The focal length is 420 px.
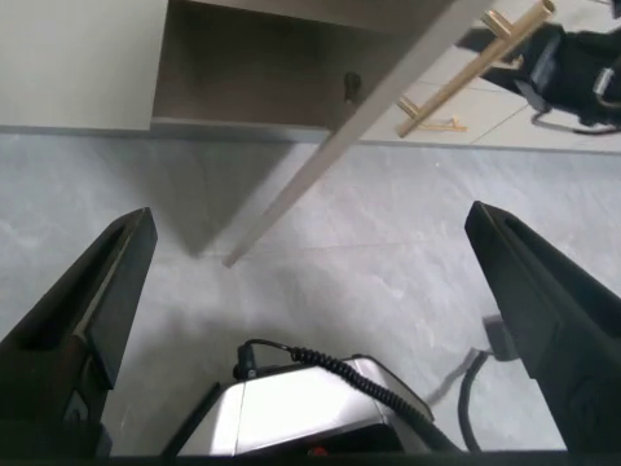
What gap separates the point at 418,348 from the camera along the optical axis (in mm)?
983

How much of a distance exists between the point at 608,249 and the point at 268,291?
1188 mm

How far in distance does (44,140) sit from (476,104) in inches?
34.56

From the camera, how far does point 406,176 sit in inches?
43.96

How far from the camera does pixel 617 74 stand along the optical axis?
1.045ft

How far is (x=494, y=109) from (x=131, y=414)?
96.1 centimetres

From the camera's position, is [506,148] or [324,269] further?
[506,148]

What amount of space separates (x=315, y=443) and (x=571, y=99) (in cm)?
50.1

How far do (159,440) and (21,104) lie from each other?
0.597 metres

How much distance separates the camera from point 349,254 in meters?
0.984

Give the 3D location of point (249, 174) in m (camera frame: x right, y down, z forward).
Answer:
(-0.137, -0.130, 0.932)

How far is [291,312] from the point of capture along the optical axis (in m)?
0.880

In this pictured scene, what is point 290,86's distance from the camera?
2.937ft

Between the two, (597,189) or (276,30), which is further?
(597,189)

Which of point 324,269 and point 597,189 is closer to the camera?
point 324,269

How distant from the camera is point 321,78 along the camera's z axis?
3.059 feet

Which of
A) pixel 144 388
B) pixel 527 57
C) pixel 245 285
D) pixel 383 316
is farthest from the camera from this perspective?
pixel 383 316

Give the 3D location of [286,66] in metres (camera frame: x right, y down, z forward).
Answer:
(-0.052, -0.357, 0.904)

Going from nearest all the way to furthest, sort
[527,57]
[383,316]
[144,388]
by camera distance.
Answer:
[527,57], [144,388], [383,316]

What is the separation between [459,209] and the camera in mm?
1177

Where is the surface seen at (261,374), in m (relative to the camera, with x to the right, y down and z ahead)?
(-0.068, 0.200, 0.583)

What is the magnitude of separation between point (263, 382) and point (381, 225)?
1.890 feet

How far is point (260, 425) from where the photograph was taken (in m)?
0.550
